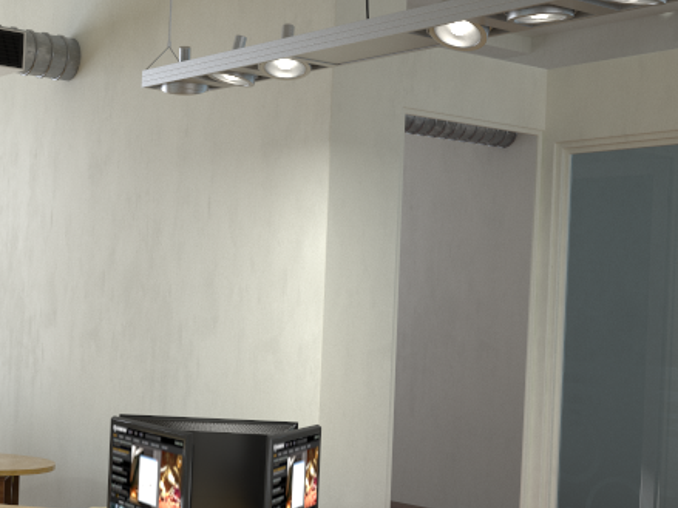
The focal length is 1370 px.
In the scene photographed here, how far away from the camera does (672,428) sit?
823 centimetres

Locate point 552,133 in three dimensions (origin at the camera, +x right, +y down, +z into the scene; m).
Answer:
(1.31, -0.75, 8.94)

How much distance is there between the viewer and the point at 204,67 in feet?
21.1

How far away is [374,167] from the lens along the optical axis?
8014mm

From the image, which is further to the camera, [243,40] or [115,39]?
[115,39]

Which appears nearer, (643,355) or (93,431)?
(643,355)

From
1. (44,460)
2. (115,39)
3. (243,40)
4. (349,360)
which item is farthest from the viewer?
(115,39)

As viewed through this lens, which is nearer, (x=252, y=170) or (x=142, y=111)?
(x=252, y=170)

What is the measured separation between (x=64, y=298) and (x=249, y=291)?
7.26 feet

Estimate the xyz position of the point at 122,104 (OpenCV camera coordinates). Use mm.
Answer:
(-1504, -1042, 9449)

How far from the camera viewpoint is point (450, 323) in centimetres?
1348

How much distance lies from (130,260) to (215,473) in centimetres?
344

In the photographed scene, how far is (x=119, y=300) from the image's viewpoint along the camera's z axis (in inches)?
367

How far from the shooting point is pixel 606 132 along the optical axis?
8.63 meters

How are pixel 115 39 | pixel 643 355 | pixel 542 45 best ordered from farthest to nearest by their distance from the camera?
pixel 542 45 > pixel 115 39 > pixel 643 355

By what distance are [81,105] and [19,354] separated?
201 centimetres

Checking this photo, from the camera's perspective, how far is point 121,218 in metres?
9.37

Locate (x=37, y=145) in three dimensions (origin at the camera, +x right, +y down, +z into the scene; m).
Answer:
(-2.31, -0.83, 10.33)

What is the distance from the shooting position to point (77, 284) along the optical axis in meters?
9.75

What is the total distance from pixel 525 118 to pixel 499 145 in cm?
421

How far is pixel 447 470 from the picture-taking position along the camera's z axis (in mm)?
13371

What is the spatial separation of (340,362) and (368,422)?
41 cm

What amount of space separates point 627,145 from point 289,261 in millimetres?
2191
